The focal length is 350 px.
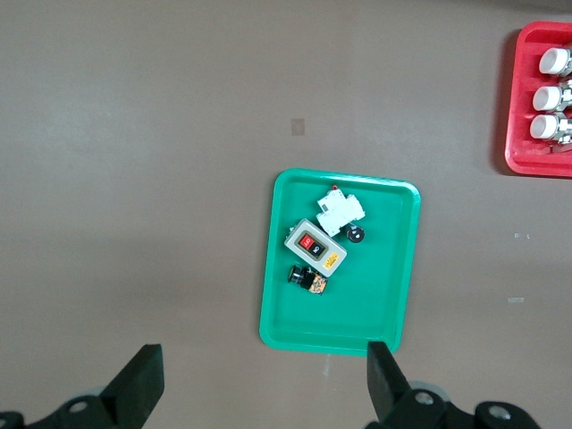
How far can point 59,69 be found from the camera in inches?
23.55

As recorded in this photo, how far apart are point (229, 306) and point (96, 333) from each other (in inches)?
10.07

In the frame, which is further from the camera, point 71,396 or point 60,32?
point 71,396

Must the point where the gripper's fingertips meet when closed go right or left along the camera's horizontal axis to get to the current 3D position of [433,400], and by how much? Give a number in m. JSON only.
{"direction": "right", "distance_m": 0.053}

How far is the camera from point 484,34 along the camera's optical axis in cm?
61.8

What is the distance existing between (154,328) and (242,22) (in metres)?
0.579

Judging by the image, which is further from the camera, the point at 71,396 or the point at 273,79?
the point at 71,396

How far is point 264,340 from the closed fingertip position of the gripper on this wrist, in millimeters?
502

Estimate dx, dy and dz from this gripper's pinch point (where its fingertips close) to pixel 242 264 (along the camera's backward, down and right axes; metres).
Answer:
(-0.480, 0.024, -0.075)

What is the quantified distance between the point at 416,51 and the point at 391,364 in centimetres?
63.4

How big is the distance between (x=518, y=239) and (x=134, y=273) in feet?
2.397

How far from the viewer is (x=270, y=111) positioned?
0.618 m

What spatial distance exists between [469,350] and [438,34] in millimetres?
602

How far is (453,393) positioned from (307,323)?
334 millimetres

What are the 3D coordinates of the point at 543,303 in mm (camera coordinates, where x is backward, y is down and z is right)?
(-675, 167, 501)

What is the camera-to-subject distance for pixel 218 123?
2.025 ft

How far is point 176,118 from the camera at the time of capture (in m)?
0.614

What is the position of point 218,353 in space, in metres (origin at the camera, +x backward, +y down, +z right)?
(-0.661, 0.259, -0.135)

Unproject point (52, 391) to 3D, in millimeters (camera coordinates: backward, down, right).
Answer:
(-657, 332, -453)

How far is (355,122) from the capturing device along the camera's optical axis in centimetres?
62.6

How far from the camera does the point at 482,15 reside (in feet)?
2.016

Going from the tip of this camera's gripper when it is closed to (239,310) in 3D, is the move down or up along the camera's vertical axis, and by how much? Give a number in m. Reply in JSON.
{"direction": "down", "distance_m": 0.112}

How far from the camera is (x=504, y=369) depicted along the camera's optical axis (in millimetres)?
686

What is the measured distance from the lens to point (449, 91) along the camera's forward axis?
62.6 centimetres

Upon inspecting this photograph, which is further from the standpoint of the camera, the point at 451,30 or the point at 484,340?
the point at 484,340
